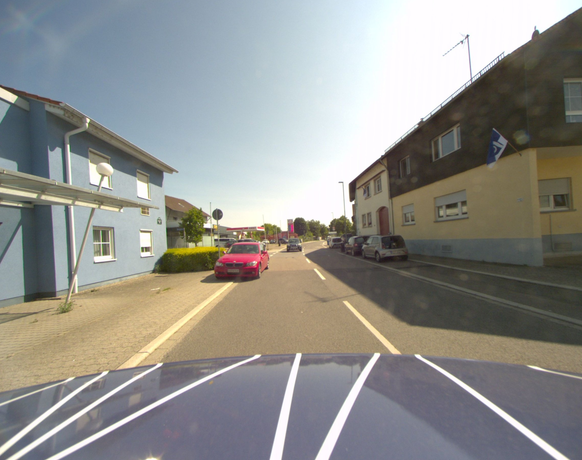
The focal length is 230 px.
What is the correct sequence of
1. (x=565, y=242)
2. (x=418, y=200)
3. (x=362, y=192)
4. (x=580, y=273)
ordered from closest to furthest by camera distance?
(x=580, y=273)
(x=565, y=242)
(x=418, y=200)
(x=362, y=192)

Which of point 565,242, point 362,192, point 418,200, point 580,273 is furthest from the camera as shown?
point 362,192

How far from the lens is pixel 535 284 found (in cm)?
612

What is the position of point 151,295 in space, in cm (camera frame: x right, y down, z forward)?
(-448, 211, 758)

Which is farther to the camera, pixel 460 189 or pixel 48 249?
pixel 460 189

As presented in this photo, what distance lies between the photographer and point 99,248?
8719mm

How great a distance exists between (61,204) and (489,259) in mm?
13988

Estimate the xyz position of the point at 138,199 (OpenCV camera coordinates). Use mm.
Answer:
(-7016, -1388, 11066)

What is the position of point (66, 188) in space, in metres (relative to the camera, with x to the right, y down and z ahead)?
(-6.93, -1.25, 7.49)

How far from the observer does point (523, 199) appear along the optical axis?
7.99 meters

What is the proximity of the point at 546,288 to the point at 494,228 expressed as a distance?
4159 mm

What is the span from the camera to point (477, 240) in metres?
9.97

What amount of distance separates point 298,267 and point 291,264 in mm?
1293

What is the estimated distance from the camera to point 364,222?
944 inches

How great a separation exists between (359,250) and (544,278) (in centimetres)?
1036

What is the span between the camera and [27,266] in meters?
6.80

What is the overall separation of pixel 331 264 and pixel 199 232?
18.5 metres

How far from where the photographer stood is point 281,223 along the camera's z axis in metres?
69.7

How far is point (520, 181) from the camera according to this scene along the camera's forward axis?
8.08 m

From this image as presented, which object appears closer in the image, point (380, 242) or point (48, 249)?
point (48, 249)

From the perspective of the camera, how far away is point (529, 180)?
7.81 metres

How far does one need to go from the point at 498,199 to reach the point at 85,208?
13.6 metres
